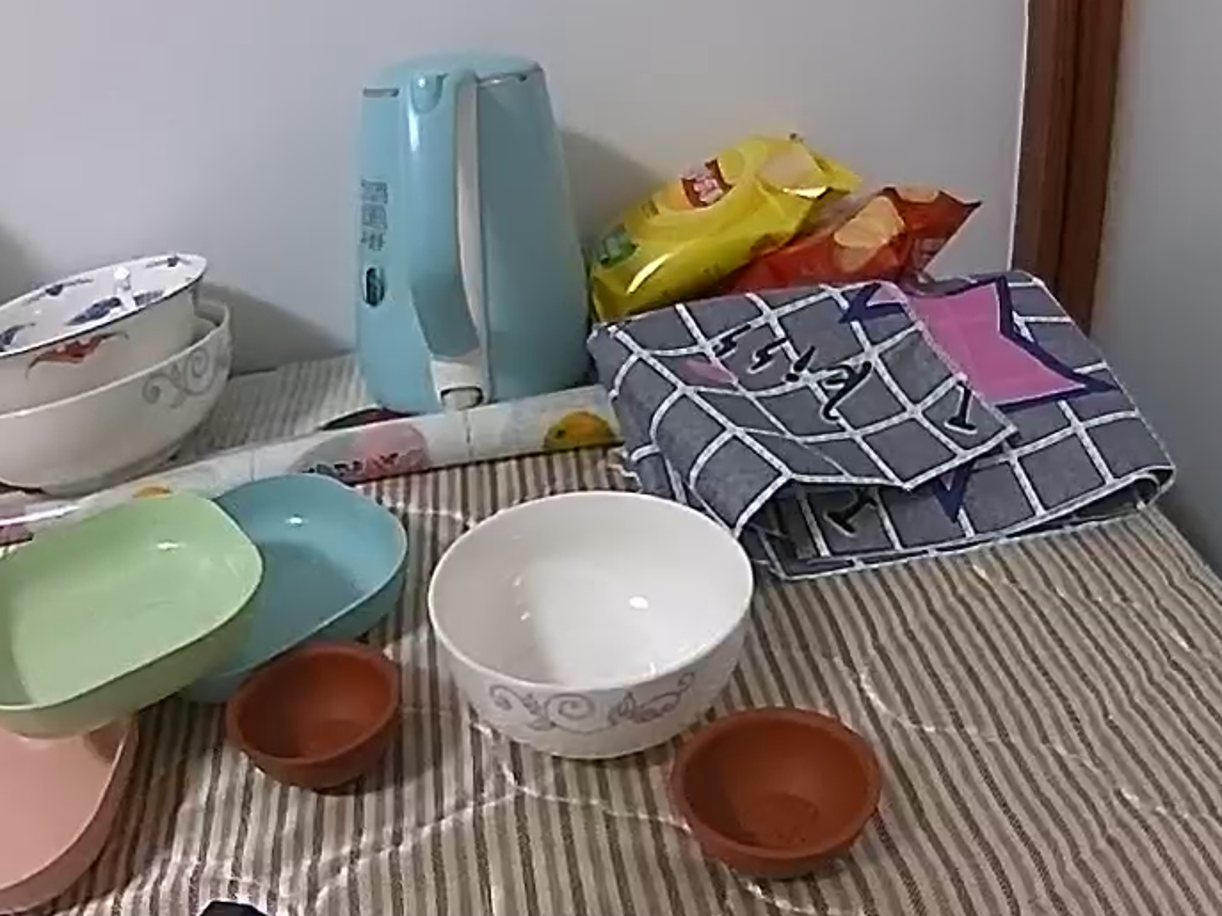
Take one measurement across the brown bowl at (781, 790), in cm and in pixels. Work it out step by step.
Actual size ≈ 7.1 cm
Opposite edges: (673, 792), (879, 792)
Size in pixels = 879 − 673 = 206 px
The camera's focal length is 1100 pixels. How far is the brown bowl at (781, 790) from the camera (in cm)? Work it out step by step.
Distance = focal length × actual size ÷ size in pixels = 1100 × 7.1 ÷ 206 = 37.9 cm
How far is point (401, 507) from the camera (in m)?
0.555
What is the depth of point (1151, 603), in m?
0.498
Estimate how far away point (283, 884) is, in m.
0.359
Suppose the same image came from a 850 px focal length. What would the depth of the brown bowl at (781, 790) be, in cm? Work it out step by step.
Distance = focal length × actual size ÷ size in pixels = 850 × 7.1 ÷ 206 = 29.3 cm
